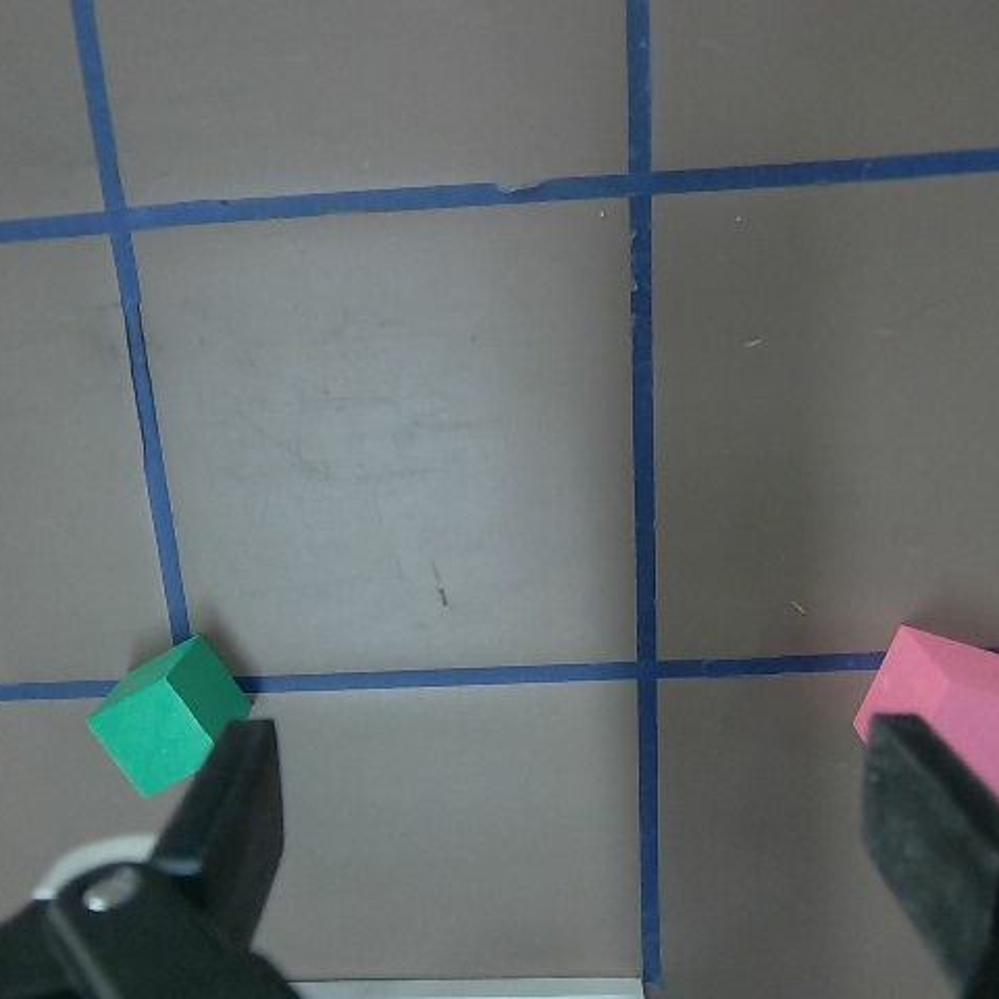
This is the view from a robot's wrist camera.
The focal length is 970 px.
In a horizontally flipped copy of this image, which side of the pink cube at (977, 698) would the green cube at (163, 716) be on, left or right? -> right
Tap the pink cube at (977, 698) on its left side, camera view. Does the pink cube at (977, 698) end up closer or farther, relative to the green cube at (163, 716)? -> farther
